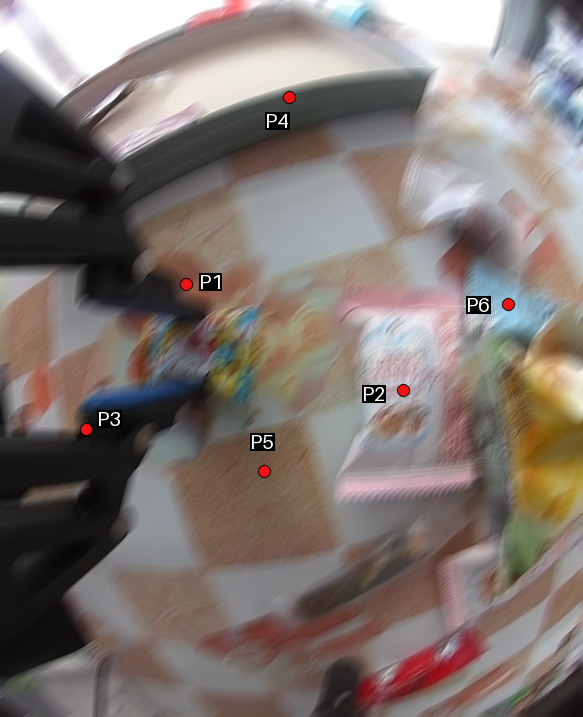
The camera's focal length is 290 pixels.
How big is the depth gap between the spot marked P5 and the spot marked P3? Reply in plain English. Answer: How much farther the spot marked P5 is than the spot marked P3 from the camera: 51 millimetres.
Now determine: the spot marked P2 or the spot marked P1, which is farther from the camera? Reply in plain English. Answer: Of the spot marked P2 and the spot marked P1, the more remote from the camera is the spot marked P1.
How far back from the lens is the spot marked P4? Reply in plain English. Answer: Measured from the camera, the spot marked P4 is 109 millimetres away.
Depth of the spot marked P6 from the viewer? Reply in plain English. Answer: The camera sees the spot marked P6 at a depth of 104 millimetres.
